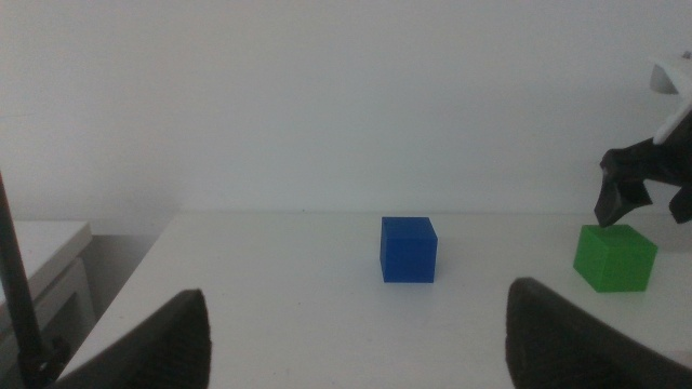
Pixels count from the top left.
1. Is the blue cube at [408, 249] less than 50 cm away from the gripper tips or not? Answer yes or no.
yes
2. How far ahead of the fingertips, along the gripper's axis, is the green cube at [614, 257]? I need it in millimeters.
approximately 309 mm
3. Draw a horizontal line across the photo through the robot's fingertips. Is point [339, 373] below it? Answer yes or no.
yes
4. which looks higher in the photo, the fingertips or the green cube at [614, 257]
the green cube at [614, 257]
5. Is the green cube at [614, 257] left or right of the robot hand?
right
